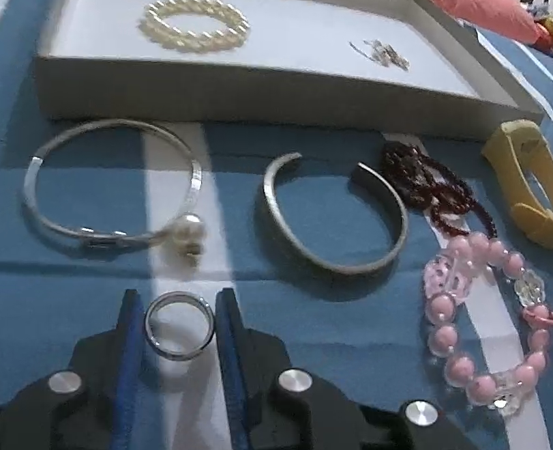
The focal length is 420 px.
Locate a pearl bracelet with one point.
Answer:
[196, 25]

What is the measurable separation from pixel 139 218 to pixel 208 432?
82 mm

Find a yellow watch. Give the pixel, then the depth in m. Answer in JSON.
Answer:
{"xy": [536, 182], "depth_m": 0.259}

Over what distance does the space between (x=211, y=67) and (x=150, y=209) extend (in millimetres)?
67

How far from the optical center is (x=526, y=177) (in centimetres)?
25.6

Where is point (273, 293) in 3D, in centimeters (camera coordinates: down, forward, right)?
(2.4, 14.9, -0.1)

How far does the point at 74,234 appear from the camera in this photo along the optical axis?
0.445ft

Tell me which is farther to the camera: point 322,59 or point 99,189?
point 322,59

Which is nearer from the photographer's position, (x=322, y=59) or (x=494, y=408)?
(x=494, y=408)

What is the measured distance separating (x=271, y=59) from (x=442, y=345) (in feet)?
0.629

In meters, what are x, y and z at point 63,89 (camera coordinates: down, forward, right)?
(-0.059, 0.157, -0.090)

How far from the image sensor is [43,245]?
131 millimetres

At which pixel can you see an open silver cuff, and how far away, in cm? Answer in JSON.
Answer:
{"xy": [332, 213], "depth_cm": 18.1}

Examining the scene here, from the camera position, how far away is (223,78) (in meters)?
0.175

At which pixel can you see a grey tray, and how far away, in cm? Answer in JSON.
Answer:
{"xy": [250, 93], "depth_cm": 18.5}

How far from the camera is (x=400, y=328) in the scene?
15.4 cm

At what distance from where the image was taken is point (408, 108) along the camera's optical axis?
0.218 m

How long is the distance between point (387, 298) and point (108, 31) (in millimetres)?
218

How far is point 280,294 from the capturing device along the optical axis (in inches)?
5.87

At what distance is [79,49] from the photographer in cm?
20.6

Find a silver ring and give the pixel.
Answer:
(180, 326)

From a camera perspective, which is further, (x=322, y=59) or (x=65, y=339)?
(x=322, y=59)

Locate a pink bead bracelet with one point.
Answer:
(489, 322)
